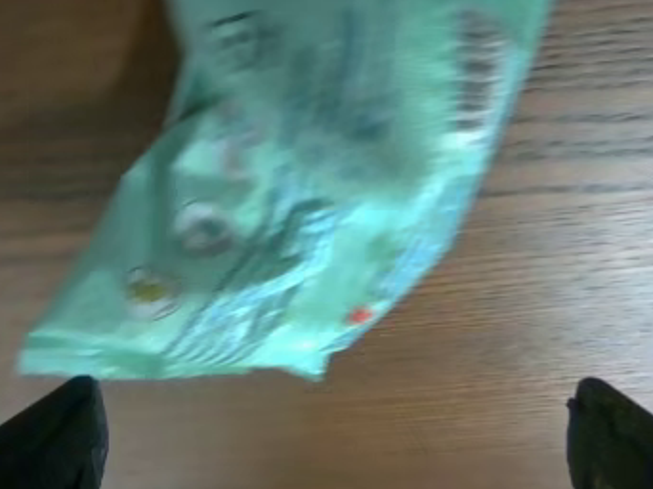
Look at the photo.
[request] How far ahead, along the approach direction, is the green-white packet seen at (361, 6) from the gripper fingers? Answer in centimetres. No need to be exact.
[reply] Still 5 centimetres.
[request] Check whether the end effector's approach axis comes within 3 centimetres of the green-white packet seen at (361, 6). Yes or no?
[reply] no
